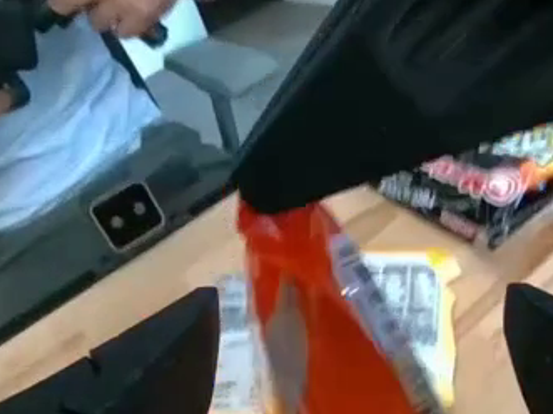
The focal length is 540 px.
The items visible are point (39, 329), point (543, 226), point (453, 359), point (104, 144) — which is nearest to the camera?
point (453, 359)

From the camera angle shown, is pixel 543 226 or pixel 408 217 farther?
pixel 408 217

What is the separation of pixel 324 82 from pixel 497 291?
222 millimetres

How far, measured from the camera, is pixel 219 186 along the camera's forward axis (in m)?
0.450

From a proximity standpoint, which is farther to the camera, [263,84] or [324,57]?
[263,84]

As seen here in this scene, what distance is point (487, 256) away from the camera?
0.971 feet

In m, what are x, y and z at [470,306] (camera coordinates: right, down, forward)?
(0.100, 0.051, 0.272)

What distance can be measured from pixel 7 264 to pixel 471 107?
63.8cm

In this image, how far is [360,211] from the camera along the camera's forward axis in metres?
0.363

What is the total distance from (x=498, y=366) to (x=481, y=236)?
0.262ft

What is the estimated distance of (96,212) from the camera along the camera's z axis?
38.3cm

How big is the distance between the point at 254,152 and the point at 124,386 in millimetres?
48

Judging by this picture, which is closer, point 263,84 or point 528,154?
point 528,154

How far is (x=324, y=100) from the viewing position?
9.3 cm

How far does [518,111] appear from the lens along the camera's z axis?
0.291 feet

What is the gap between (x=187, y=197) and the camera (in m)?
0.429

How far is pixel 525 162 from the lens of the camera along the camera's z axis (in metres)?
0.300

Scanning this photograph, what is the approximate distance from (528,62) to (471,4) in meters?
0.014

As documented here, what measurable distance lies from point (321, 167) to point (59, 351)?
1.001 feet

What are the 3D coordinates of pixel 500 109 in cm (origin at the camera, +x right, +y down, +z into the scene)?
(3.8, -1.7, 8.9)

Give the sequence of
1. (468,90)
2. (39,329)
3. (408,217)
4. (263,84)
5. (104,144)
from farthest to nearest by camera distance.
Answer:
(263,84), (104,144), (39,329), (408,217), (468,90)

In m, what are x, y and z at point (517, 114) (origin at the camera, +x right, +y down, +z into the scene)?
(0.041, -0.016, 0.089)

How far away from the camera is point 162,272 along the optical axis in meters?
0.380
